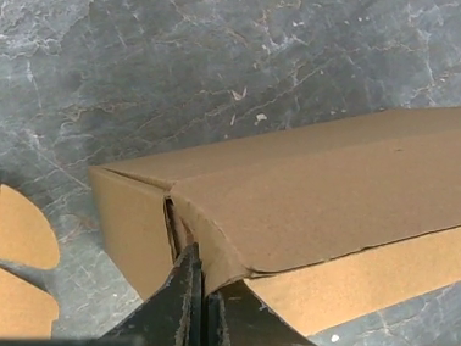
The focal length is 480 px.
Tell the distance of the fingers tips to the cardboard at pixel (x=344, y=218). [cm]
4.5
